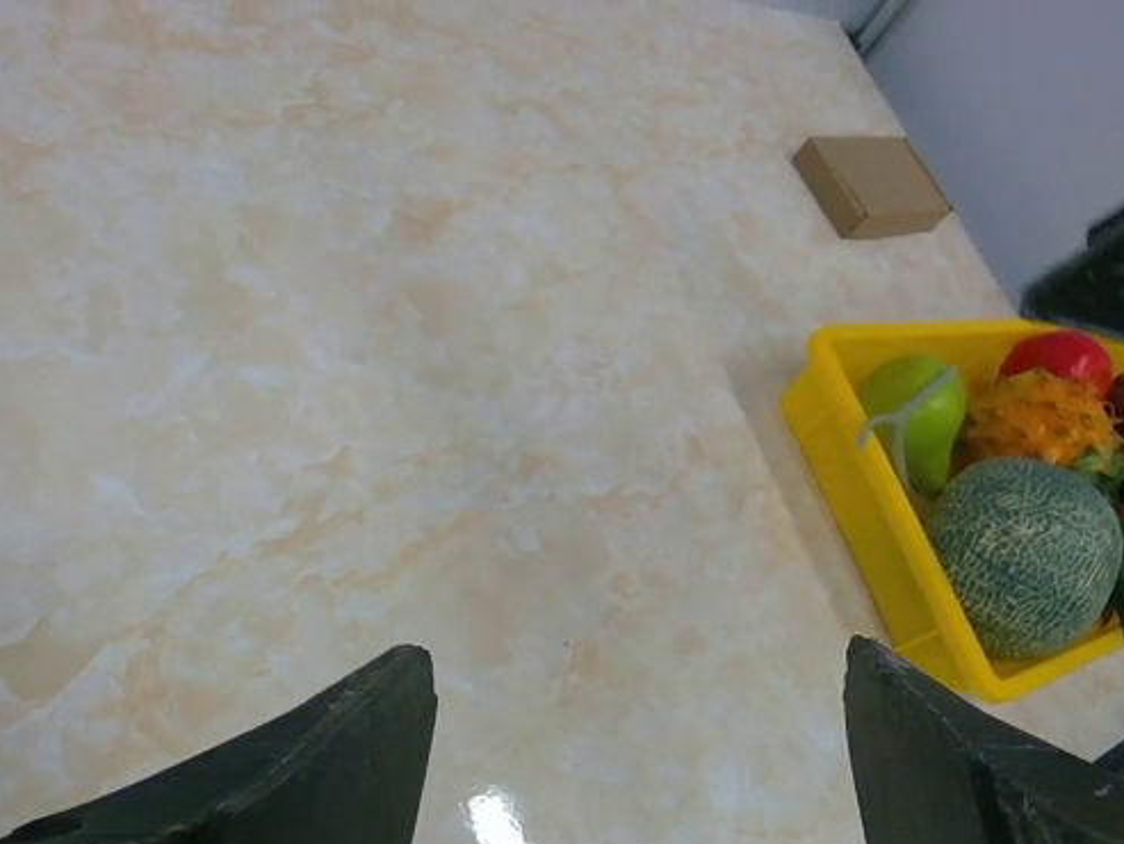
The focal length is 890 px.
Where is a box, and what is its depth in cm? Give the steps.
Position in the image: (874, 183)
Opposite edges: (841, 137), (903, 233)
Span in pixels = sqrt((903 - 841)**2 + (233 - 137)**2) = 114 px
Actual span ~ 9.4 cm
Distance = focal length * actual span / span in pixels = 890 * 9.4 / 114 = 73.4 cm
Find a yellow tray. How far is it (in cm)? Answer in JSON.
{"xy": [878, 523], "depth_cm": 53.5}
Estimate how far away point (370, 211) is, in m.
0.499
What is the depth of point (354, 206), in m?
0.495
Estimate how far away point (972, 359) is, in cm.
65.9
